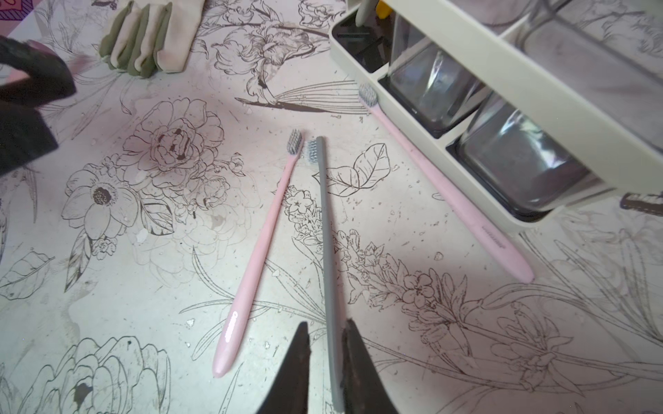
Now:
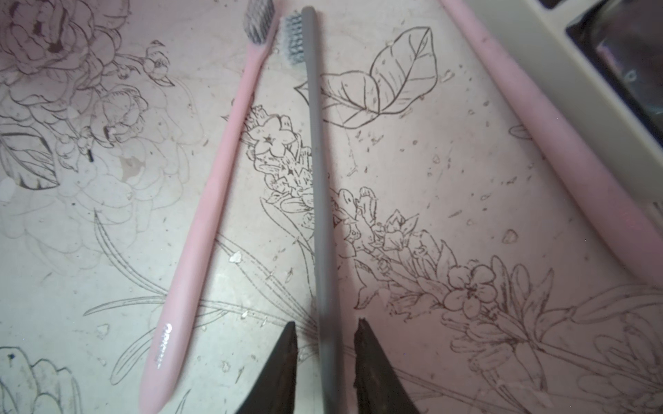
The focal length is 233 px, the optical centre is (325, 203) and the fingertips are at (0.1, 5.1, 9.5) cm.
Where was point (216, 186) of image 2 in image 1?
[267, 231]
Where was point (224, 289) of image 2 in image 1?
[268, 293]
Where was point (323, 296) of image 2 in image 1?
[328, 295]
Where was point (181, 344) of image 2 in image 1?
[240, 330]
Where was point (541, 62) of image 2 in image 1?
[440, 162]
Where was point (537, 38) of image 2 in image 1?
[434, 151]
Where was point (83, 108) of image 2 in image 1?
[192, 188]
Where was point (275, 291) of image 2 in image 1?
[299, 294]
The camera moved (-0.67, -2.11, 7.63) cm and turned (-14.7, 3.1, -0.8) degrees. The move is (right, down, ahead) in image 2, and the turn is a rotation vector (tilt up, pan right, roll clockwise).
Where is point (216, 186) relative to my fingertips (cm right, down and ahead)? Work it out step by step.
Same point in image 1: (267, 231)
Lens distortion: small
Corrected for the turn = (267, 231) rotated by (14.7, -3.1, 0.8) degrees = (253, 170)
Parallax in x = 253 − 216 = 37 px
Pixels from centre = 253 − 325 = -72 px
Depth = (focal length × move right − pixels from centre × move ahead) ÷ parallax = (233 × (-0.67) − (-72) × 7.63) ÷ 37 = (-156.11 − (-549.36)) ÷ 37 = 393.25 ÷ 37 = 10.6 cm
Right of the camera = (x − centre x) × depth ÷ focal length = (216 − 325) × 10.6 ÷ 233 = -5.0 cm
Down from the camera = (y − centre y) × depth ÷ focal length = (186 − 203) × 10.6 ÷ 233 = -0.8 cm
From the fingertips = (right, down, depth) − fingertips = (-5.0, -0.8, 10.6) − (0.1, 5.1, 9.5) = (-5.1, -5.9, 1.1) cm
If I closed now, would that point be between the fingertips? no
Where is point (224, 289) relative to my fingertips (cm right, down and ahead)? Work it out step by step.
Same point in image 1: (268, 293)
Lens distortion: small
Corrected for the turn = (268, 293) rotated by (14.7, -3.1, 0.8) degrees = (258, 229)
Parallax in y = 229 − 289 = -60 px
Pixels from centre = 229 − 203 = 26 px
Depth = (focal length × move down − pixels from centre × move ahead) ÷ parallax = (233 × (-2.11) − 26 × 7.63) ÷ (-60) = (-491.63 − 198.38) ÷ (-60) = -690.01 ÷ (-60) = 11.5 cm
Right of the camera ≈ -5.0 cm
Down from the camera ≈ 4.0 cm
From the fingertips = (right, down, depth) − fingertips = (-5.0, 4.0, 11.5) − (0.1, 5.1, 9.5) = (-5.1, -1.1, 2.0) cm
If I closed now, would that point be between the fingertips? no
